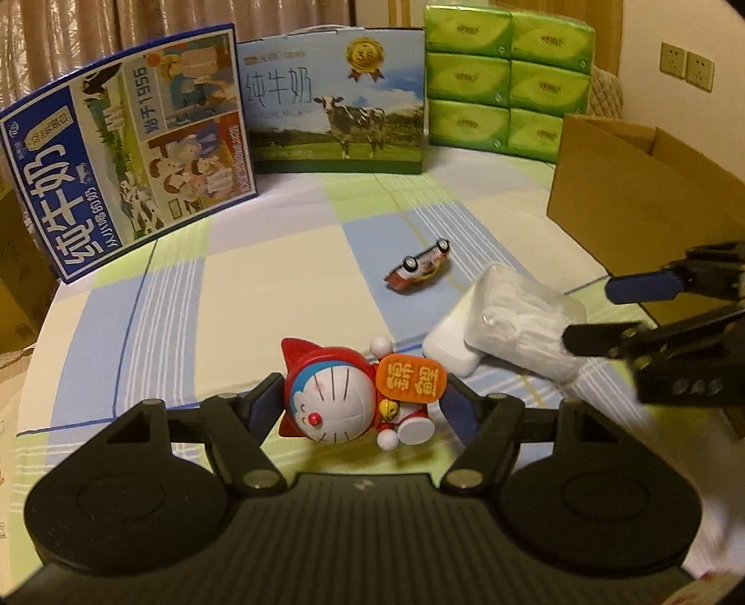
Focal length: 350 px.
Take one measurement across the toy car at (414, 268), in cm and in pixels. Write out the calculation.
Real span ≈ 6.1 cm
Endpoints: (386, 284), (450, 250)
Apparent span = √((450 - 386)² + (284 - 250)²) = 72 px
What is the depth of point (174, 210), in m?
0.36
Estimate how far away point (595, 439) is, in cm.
7.2
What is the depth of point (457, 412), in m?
0.12
